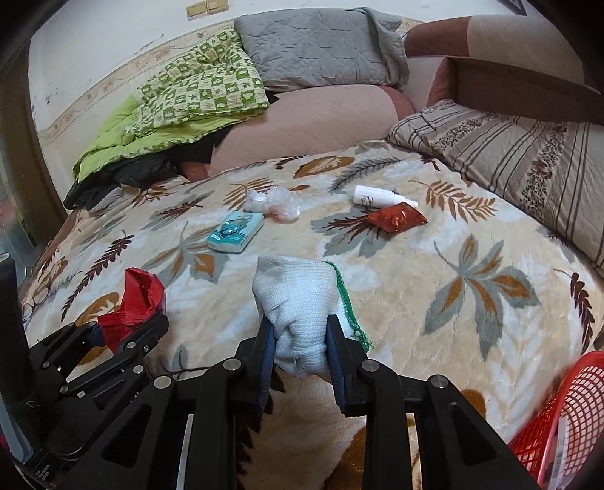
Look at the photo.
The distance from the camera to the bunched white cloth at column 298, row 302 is 10.6 cm.
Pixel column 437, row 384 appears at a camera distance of 6.3 cm.
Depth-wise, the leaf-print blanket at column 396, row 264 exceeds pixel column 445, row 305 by 5.3 cm.
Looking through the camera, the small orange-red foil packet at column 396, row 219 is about 25.8 cm away.
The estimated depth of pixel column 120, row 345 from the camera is 11.6 cm.
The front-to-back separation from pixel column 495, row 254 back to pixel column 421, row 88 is 35.1 cm.
